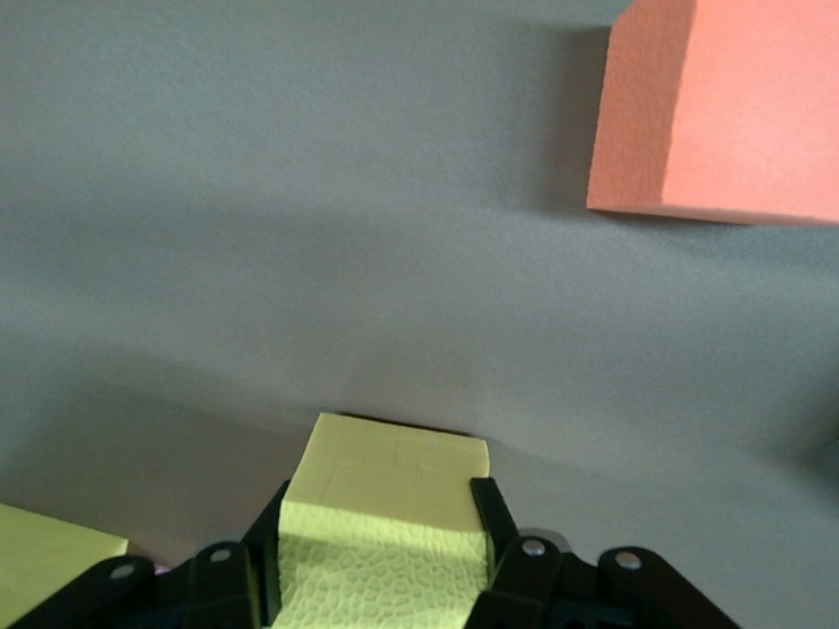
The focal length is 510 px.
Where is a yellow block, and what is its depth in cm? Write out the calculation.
Location: (383, 537)
Edge pixels: (281, 519), (482, 529)
Size in the image = √((482 - 281)² + (529 - 519)²) = 201 px
Actual size ≈ 4.9 cm
Distance = focal length × actual size / size in the image = 510 × 4.9 / 201 = 12.4 cm
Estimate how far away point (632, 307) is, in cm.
18.3
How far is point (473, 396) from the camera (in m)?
0.19
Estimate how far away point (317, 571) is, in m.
0.12
